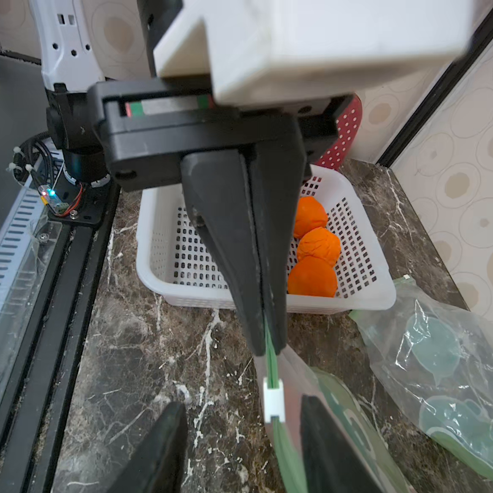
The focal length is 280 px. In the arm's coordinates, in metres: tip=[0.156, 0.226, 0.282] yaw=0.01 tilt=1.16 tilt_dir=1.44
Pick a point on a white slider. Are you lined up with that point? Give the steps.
White slider: at (273, 400)
Spot straight below the gripper: (161, 467)
Error right in the image: about 0.015 m
Error up in the image: about 0.008 m
Image right, in the arm's axes = (cos(yaw), sin(yaw)) = (cos(0.01), sin(0.01)) = (1.000, 0.010)
Image up, in the arm's axes = (-sin(yaw), cos(yaw)) = (-0.010, 1.000)
Move = error right * image right + error up * image up = 0.015 * (1.000, 0.010) + 0.008 * (-0.010, 1.000) = (0.015, 0.008) m
New position = tip + move = (0.156, 0.226) + (0.015, 0.008) = (0.171, 0.234) m
Length of the move = sqrt(0.015^2 + 0.008^2) = 0.017 m
Lined up (within 0.02 m)? 0.017 < 0.02, so yes
